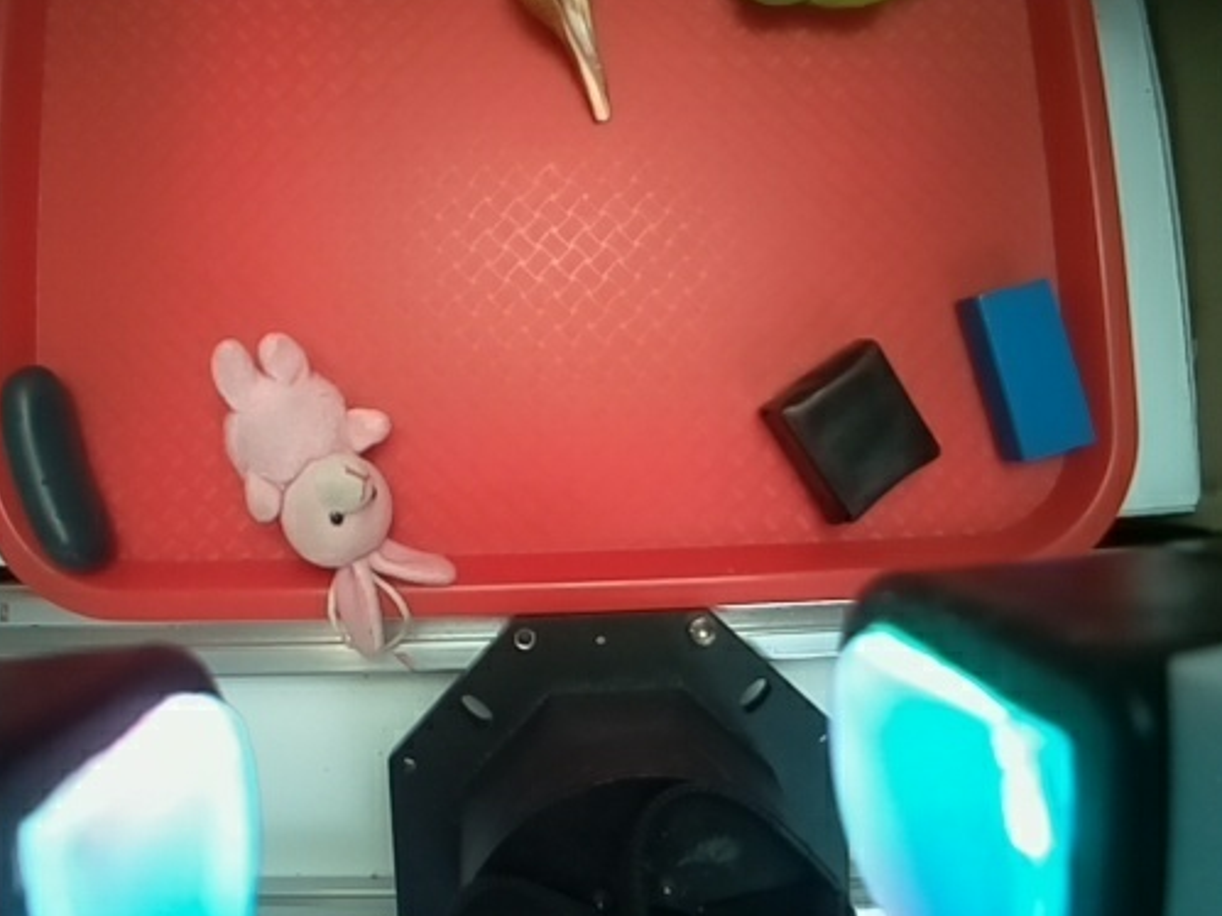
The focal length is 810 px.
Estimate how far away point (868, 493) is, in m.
0.272
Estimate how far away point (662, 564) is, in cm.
27.3
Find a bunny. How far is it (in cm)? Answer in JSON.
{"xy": [336, 513], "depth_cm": 24.7}
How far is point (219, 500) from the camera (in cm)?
27.9
